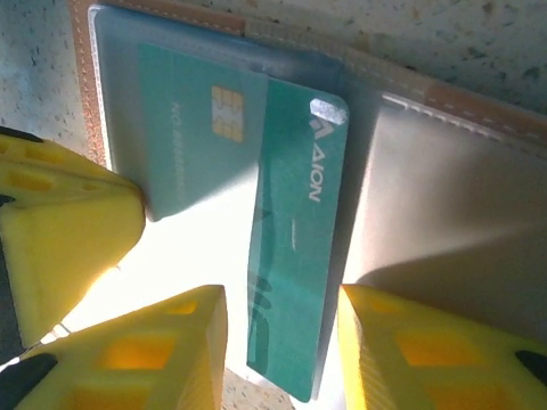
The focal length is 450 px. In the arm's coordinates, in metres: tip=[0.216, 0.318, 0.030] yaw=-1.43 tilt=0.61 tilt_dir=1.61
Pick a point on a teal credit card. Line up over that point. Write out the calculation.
Teal credit card: at (302, 252)
Going straight down, the gripper lands at: (302, 285)
Gap right in the picture ≈ 0.000 m
Gap up in the picture ≈ 0.009 m
Picture right, in the arm's axes = (cos(yaw), sin(yaw)) = (cos(-1.43), sin(-1.43)) = (0.140, -0.990)
Picture up, in the arm's axes = (-sin(yaw), cos(yaw)) = (0.990, 0.140)
Move = gap right × picture right + gap up × picture up = 0.000 × (0.140, -0.990) + 0.009 × (0.990, 0.140) = (0.009, 0.001) m
New position = tip + move = (0.216, 0.318) + (0.009, 0.001) = (0.225, 0.319) m
Length of the move = √(0.009² + 0.001²) = 0.009 m
Lined up already (within 0.02 m)? 0.009 < 0.02, so yes
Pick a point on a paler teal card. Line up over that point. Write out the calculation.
Paler teal card: at (195, 138)
Going straight down, the gripper lands at: (302, 285)
Gap right in the picture ≈ -0.027 m
Gap up in the picture ≈ 0.029 m
Picture right, in the arm's axes = (cos(yaw), sin(yaw)) = (cos(-1.43), sin(-1.43)) = (0.140, -0.990)
Picture up, in the arm's axes = (-sin(yaw), cos(yaw)) = (0.990, 0.140)
Move = gap right × picture right + gap up × picture up = -0.027 × (0.140, -0.990) + 0.029 × (0.990, 0.140) = (0.025, 0.031) m
New position = tip + move = (0.216, 0.318) + (0.025, 0.031) = (0.241, 0.349) m
Length of the move = √(0.025² + 0.031²) = 0.040 m
Lined up already (within 0.02 m)? 0.040 ≥ 0.02, so no
